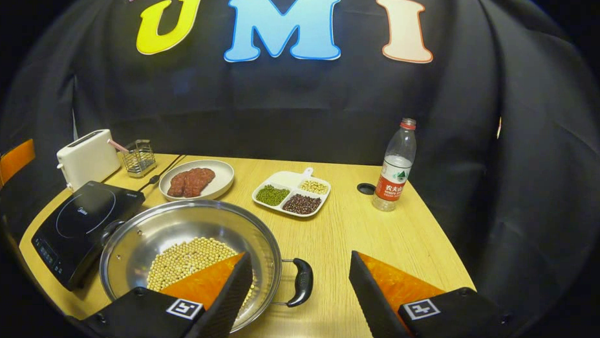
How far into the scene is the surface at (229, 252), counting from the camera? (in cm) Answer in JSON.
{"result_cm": 30.2}
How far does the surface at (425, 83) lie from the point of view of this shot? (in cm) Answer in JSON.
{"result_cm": 54.2}
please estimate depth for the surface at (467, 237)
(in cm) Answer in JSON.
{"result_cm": 66.0}
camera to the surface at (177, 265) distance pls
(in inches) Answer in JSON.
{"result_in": 10.0}
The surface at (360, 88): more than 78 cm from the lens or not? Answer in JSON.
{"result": false}
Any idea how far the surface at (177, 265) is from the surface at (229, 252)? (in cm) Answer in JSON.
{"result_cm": 9.3}
